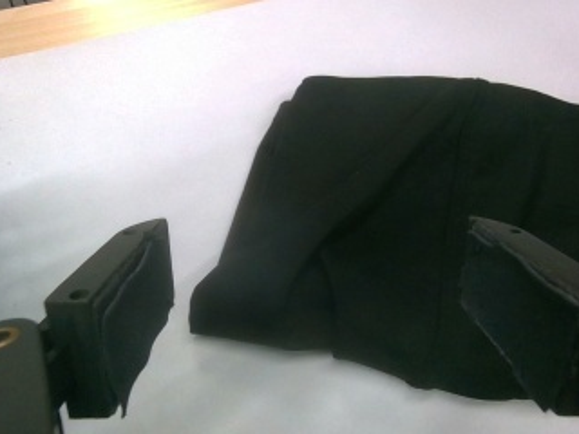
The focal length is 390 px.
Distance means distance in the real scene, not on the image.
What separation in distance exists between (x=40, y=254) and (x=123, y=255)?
119 mm

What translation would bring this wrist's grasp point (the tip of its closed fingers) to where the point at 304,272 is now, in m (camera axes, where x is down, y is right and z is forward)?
(0.017, 0.001, 0.058)

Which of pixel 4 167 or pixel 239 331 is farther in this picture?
pixel 4 167

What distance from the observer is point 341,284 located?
0.171 meters

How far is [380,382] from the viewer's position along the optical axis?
0.153m

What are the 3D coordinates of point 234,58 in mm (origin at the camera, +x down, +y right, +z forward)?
(-104, -36, 255)

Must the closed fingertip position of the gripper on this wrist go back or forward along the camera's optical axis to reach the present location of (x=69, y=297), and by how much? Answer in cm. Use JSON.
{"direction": "back", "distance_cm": 5.1}

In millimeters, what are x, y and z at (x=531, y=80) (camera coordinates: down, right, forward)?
(-94, 166, 274)

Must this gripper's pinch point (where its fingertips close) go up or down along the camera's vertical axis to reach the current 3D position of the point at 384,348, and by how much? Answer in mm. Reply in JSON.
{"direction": "down", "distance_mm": 45}

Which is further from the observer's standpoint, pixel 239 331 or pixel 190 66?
pixel 190 66

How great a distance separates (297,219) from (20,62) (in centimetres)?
20.0

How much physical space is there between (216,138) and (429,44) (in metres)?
0.179

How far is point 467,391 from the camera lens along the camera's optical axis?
153 millimetres

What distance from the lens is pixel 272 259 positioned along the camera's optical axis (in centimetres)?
17.4

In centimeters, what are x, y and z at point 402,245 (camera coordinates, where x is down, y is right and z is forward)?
(1.3, 5.3, 18.5)

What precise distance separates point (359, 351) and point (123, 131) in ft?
0.538

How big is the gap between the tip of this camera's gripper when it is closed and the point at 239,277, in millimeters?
61

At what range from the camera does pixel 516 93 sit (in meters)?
0.246

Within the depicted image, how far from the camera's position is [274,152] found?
0.690 ft

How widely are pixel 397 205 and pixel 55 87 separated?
8.07 inches

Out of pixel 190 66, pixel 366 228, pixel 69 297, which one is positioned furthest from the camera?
pixel 190 66

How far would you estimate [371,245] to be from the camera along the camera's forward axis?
0.603 ft

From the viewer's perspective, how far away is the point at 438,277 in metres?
0.178

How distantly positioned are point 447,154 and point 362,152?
4.8cm

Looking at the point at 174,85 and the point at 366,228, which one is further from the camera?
the point at 174,85

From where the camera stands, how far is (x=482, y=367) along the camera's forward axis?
6.22 inches

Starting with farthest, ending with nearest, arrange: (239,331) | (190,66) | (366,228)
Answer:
1. (190,66)
2. (366,228)
3. (239,331)
